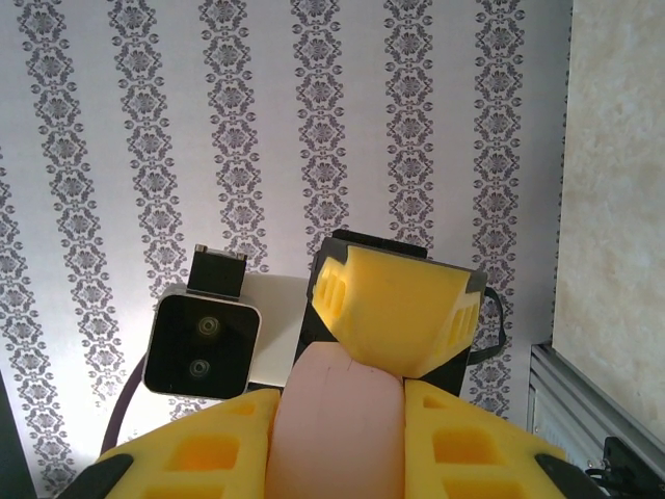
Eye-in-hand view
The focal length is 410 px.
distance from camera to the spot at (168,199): 0.66 metres
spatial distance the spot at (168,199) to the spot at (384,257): 0.63 metres
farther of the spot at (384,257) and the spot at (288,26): the spot at (288,26)
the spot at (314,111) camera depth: 0.63 metres
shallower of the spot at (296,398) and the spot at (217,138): the spot at (296,398)
